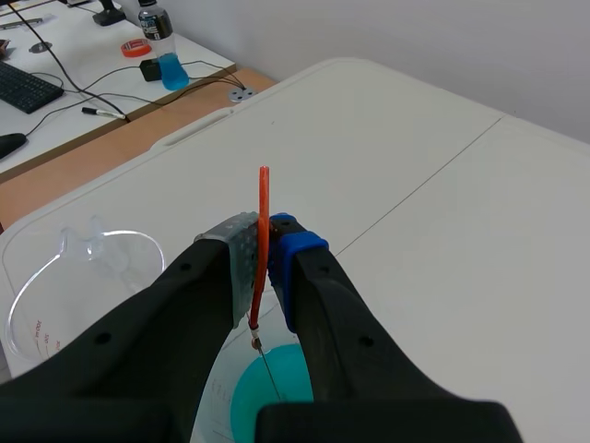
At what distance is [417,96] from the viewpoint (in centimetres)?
47.9

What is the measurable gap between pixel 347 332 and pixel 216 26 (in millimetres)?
1135

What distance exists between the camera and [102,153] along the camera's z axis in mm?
808

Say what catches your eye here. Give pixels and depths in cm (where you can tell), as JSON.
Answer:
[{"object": "keyboard", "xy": [23, 88], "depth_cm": 99.0}, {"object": "bottle", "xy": [158, 22], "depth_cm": 82.7}, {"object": "thin orange handle", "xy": [265, 197]}]

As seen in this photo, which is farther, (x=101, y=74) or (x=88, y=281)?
(x=101, y=74)

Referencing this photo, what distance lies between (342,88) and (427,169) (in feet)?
0.624

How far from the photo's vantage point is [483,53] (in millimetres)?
530

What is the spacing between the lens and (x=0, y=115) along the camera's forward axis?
36.72 inches

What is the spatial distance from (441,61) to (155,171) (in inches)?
18.84

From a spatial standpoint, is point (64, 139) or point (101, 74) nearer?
point (64, 139)

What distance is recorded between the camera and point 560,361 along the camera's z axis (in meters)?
0.251

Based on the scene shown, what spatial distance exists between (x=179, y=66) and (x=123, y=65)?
0.255 meters

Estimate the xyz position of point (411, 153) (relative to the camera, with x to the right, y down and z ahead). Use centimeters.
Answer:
(12.5, -7.4, 40.7)

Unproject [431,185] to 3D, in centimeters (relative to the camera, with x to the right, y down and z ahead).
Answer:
(13.5, -3.4, 37.1)

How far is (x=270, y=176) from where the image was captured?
39.9cm

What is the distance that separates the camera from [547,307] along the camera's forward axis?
0.909 feet

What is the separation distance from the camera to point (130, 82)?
3.249 feet

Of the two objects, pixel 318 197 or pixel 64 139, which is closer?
pixel 318 197
